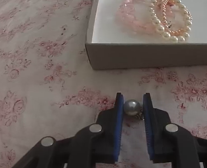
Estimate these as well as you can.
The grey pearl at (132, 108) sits 118 mm from the camera.
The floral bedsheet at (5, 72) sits 165 mm from the camera.
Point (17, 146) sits 120 mm from the camera.
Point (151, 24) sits 157 mm from the camera.
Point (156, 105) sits 126 mm from the camera.
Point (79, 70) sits 154 mm from the camera.
